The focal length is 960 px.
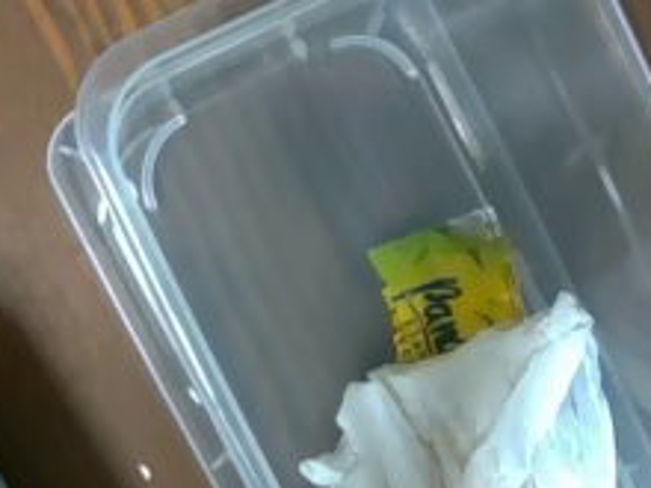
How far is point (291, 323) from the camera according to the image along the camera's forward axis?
1.063 feet

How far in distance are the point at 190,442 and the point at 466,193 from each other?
0.127 metres

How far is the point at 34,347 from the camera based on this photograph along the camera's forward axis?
0.983ft

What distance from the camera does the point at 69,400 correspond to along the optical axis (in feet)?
0.995

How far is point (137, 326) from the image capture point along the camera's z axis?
308 mm

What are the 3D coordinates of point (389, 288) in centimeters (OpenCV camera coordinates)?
(2.1, 1.4, 32.3)

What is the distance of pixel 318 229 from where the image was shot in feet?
1.068

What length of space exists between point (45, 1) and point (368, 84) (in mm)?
110

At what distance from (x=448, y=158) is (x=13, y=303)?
15.4cm

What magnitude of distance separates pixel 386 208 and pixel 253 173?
0.049 metres

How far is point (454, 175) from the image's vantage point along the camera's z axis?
0.340 metres

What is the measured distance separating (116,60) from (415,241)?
0.469 ft

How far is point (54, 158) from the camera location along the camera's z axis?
29.8 cm

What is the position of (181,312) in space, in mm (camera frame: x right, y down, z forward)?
(-47, 22, 311)

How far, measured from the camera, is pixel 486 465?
1.001 ft

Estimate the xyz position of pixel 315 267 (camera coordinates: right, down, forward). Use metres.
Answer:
(-0.004, 0.008, 0.326)

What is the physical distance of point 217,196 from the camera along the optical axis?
31.5cm
